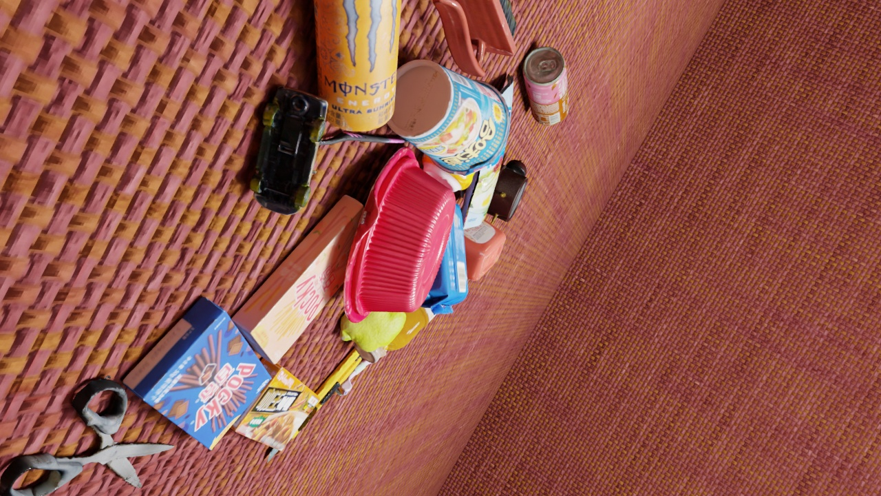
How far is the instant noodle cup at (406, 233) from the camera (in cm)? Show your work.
Opposite edges: (409, 148), (351, 321)
Real size ≈ 19.1 cm
Apparent size = √((409 - 351)² + (321 - 148)²) = 182 px
Focal length ≈ 630 px
Depth = focal length · real size / apparent size = 630 · 19.1 / 182 = 66.1 cm
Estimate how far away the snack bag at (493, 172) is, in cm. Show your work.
Opposite edges: (513, 78), (468, 229)
Real size ≈ 20.7 cm
Apparent size = √((513 - 468)² + (229 - 78)²) = 158 px
Depth = focal length · real size / apparent size = 630 · 20.7 / 158 = 82.5 cm
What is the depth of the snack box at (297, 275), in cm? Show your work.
Opposite edges: (363, 206), (246, 335)
Real size ≈ 16.5 cm
Apparent size = √((363 - 246)² + (335 - 206)²) = 174 px
Depth = focal length · real size / apparent size = 630 · 16.5 / 174 = 59.7 cm
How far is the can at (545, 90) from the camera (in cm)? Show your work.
Opposite edges: (542, 47), (548, 125)
Real size ≈ 11.2 cm
Apparent size = √((548 - 542)² + (125 - 47)²) = 78 px
Depth = focal length · real size / apparent size = 630 · 11.2 / 78 = 90.5 cm
